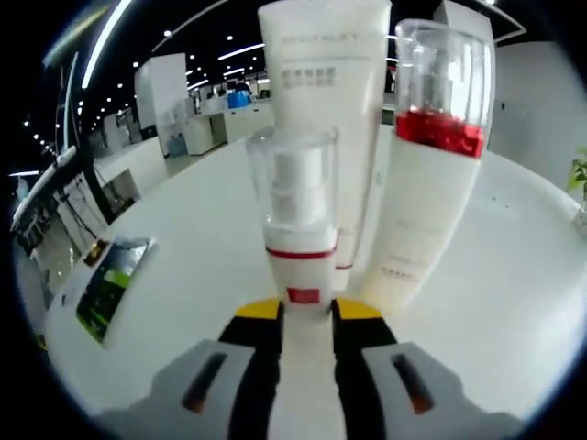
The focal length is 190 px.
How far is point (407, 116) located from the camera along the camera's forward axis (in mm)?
58

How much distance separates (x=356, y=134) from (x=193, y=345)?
16.8 cm

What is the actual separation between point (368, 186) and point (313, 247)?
43mm

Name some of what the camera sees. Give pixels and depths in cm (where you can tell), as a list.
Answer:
- tall white tube [323, 110]: 6.9 cm
- packet [109, 289]
- red collar [438, 133]: 5.1 cm
- white table [514, 303]
- small white pump bottle [301, 247]: 6.7 cm

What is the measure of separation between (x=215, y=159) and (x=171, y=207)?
0.698 feet

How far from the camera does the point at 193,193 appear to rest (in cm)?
28.4

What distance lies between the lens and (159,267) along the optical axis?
0.157 metres

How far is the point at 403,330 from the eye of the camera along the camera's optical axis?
106 mm

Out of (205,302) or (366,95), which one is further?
(205,302)

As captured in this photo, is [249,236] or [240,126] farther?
[240,126]

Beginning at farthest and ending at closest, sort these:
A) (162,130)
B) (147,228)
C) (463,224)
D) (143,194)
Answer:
(162,130)
(143,194)
(147,228)
(463,224)

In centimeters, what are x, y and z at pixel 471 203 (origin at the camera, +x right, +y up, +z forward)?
(26.9, 1.8, 22.6)

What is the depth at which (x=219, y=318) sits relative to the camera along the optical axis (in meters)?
0.120

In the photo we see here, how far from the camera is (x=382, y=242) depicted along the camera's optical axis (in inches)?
3.52

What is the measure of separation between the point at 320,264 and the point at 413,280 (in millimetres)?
61

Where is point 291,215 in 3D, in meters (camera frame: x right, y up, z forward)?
(-0.005, 0.000, 0.062)

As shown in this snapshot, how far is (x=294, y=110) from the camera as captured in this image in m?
0.071

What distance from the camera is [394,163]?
0.220ft
